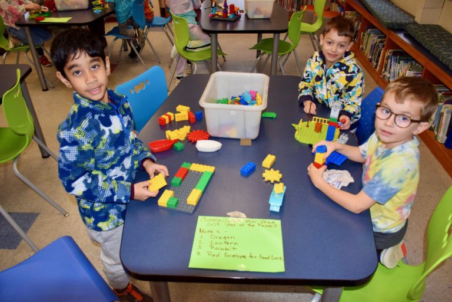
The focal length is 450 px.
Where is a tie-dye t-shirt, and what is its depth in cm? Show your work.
Pixel: (390, 182)
Endpoints: (390, 149), (390, 232)
Apparent size = 232 - 149 = 83 px
True size ≈ 26.1 cm
Distance from the camera = focal length × true size / apparent size = 450 × 26.1 / 83 = 141.5 cm
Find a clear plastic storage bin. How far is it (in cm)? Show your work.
Pixel: (231, 112)
Endpoints: (223, 137), (243, 72)
Apparent size = √((243 - 223)² + (137 - 72)²) = 68 px
True size ≈ 25.8 cm
Distance from the camera = focal length × true size / apparent size = 450 × 25.8 / 68 = 170.7 cm
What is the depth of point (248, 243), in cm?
128.4
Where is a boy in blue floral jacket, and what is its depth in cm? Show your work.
Pixel: (100, 151)
Endpoints: (76, 29), (128, 300)
Apparent size = √((128 - 76)² + (300 - 29)²) = 276 px
True size ≈ 92.2 cm
Distance from the camera = focal length × true size / apparent size = 450 × 92.2 / 276 = 150.3 cm
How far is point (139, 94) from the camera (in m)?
2.09
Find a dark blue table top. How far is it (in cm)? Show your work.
Pixel: (301, 213)
Endpoints: (136, 179), (371, 225)
Apparent size = √((371 - 136)² + (225 - 179)²) = 239 px
True size ≈ 73.0 cm
Distance from the camera = focal length × true size / apparent size = 450 × 73.0 / 239 = 137.4 cm
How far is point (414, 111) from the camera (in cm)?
139.5
